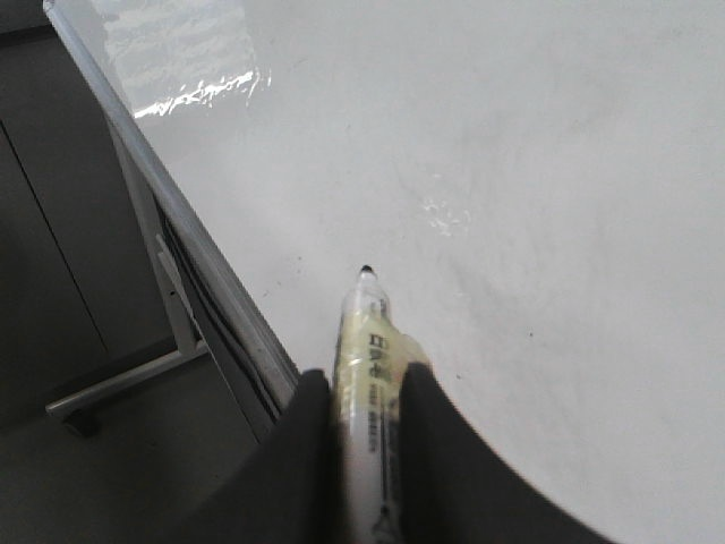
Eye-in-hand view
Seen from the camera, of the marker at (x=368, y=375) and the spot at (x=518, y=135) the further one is the spot at (x=518, y=135).
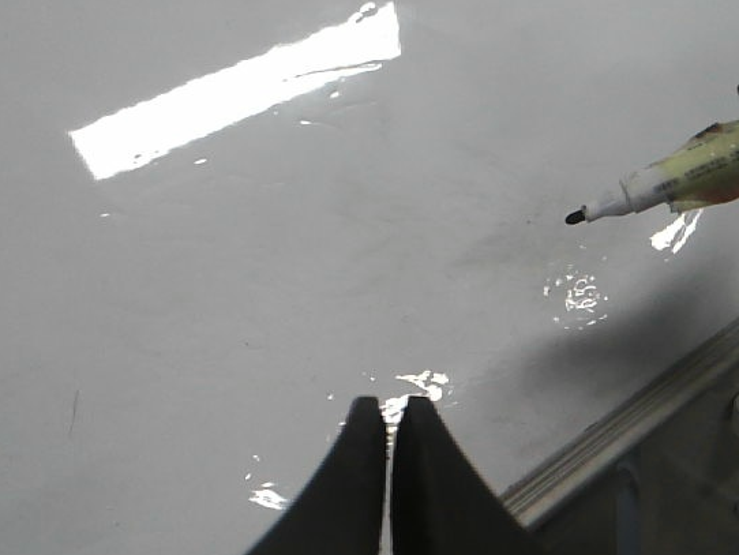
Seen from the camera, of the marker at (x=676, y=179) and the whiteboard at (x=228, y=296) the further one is the whiteboard.
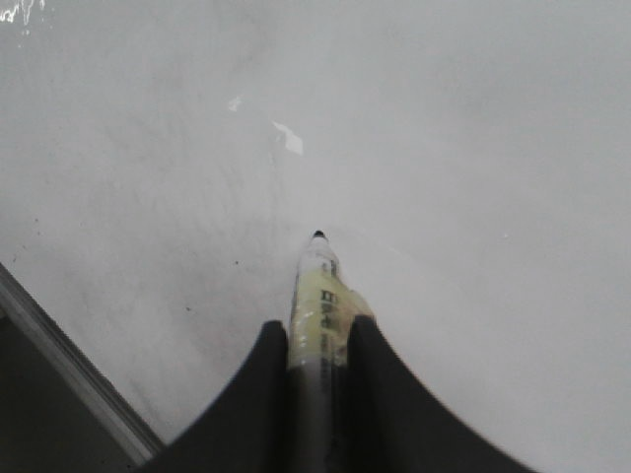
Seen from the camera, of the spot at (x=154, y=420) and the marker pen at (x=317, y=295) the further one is the spot at (x=154, y=420).
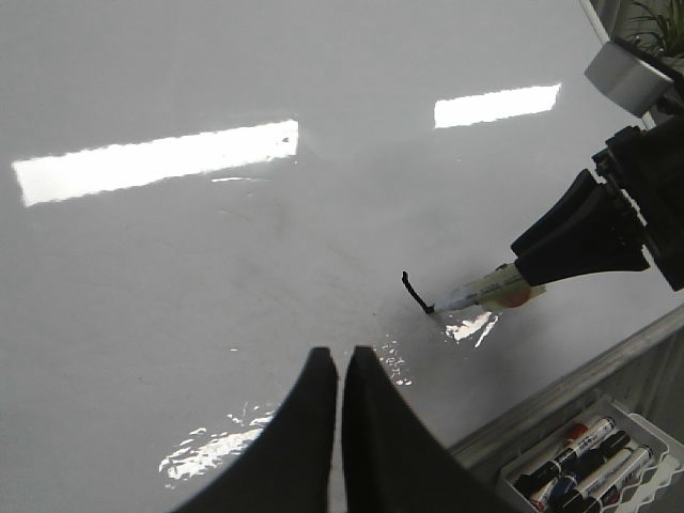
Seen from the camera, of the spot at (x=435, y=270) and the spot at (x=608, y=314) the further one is the spot at (x=608, y=314).
